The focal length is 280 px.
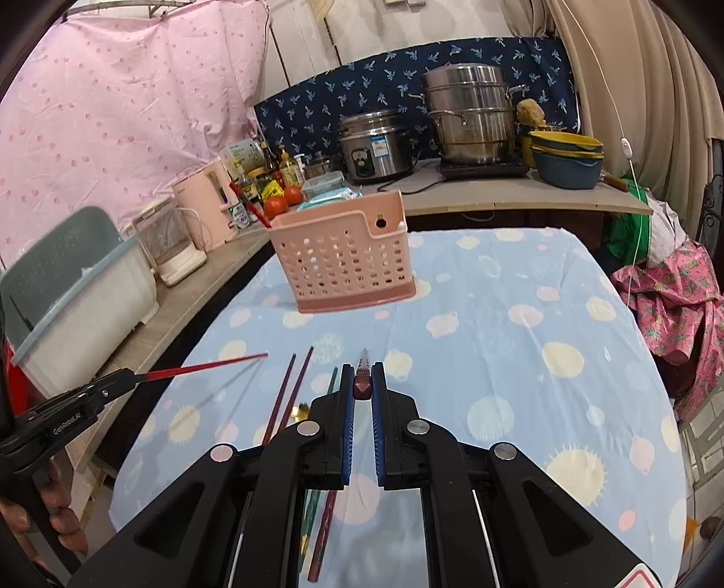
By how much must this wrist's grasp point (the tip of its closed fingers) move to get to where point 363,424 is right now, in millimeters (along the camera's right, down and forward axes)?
(-2, 84, 133)

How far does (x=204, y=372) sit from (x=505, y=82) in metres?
1.015

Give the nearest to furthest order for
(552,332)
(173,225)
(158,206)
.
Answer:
1. (552,332)
2. (158,206)
3. (173,225)

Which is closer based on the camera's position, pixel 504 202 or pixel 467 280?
pixel 467 280

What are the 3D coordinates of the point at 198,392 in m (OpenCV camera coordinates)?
(-0.242, 0.129, 0.344)

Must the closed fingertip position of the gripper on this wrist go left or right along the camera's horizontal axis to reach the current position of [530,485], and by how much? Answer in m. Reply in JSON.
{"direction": "right", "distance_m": 0.042}

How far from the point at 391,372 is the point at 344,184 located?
91.9 cm

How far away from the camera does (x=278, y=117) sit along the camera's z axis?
1092 millimetres

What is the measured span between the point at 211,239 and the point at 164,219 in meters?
0.162

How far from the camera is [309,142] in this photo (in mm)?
1172

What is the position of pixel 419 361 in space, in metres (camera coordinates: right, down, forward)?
(0.062, 0.064, 0.308)

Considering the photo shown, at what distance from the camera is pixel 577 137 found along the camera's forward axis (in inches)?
22.17

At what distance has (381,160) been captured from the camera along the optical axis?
33.97 inches

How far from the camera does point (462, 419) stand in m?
0.238

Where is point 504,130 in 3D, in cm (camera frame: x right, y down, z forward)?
(41.7, -51.2, 63.7)

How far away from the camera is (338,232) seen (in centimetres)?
34.7

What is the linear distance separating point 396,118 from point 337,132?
15.34 inches

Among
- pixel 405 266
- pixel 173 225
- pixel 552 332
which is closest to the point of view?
pixel 552 332

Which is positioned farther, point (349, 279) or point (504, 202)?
point (504, 202)

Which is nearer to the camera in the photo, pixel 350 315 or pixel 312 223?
pixel 312 223

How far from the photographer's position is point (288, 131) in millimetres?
1144

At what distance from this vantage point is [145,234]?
1.890 feet

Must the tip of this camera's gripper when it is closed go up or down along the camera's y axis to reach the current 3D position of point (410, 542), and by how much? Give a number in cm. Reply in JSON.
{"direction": "down", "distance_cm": 15.2}

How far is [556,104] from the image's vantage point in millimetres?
657

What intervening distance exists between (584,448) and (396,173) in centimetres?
94.7

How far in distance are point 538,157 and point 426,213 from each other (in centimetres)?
39.4

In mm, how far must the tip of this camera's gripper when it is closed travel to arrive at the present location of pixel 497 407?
178
